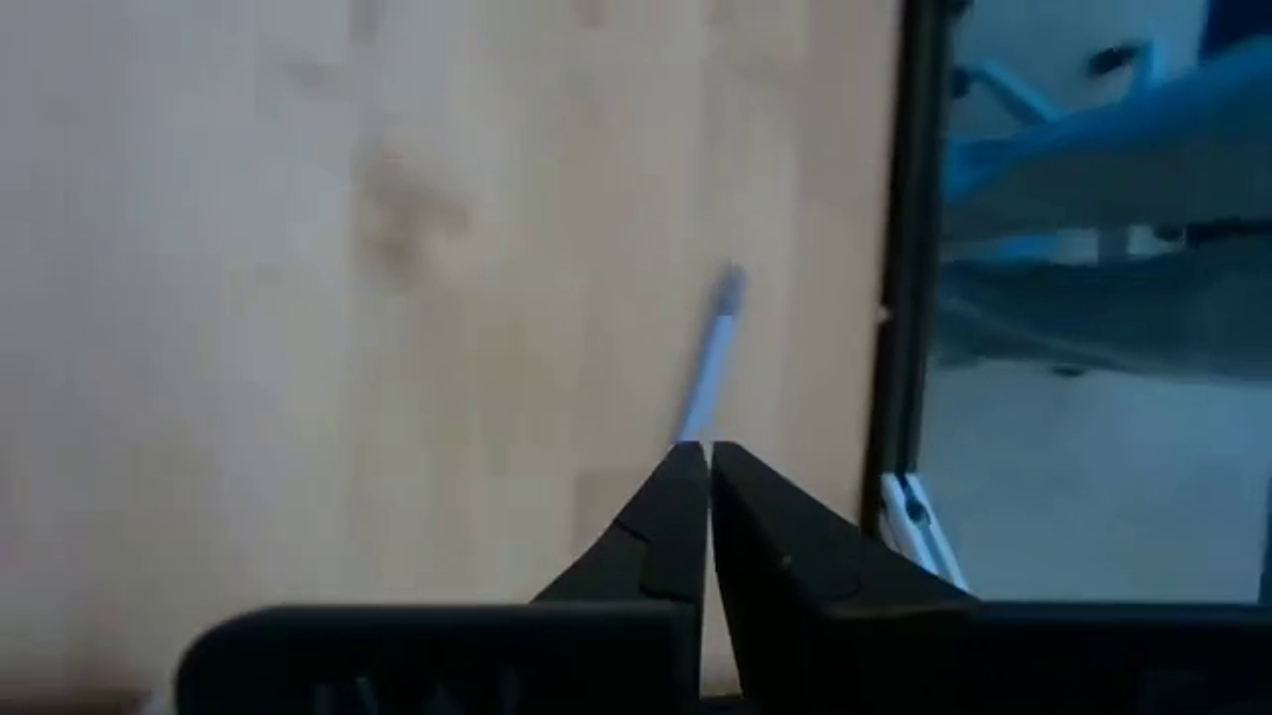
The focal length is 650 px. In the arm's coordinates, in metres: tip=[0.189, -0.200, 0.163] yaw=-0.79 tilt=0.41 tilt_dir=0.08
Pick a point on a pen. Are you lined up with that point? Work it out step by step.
Pen: pixel (708, 358)
Where the gripper would land: (555, 393)
Error right in the picture ≈ 0.069 m
Error up in the picture ≈ 0.014 m
Picture right, in the arm's axes = (cos(yaw), sin(yaw)) = (cos(-0.79), sin(-0.79)) = (0.704, -0.710)
Picture up, in the arm's axes = (-sin(yaw), cos(yaw)) = (0.710, 0.704)
Move = error right × picture right + error up × picture up = 0.069 × (0.704, -0.710) + 0.014 × (0.710, 0.704) = (0.059, -0.039) m
Goal = tip + move = (0.189, -0.200) + (0.059, -0.039) = (0.248, -0.239) m
Distance to move = √(0.059² + (-0.039)²) = 0.071 m
Lined up (within 0.02 m)? 0.071 ≥ 0.02, so no
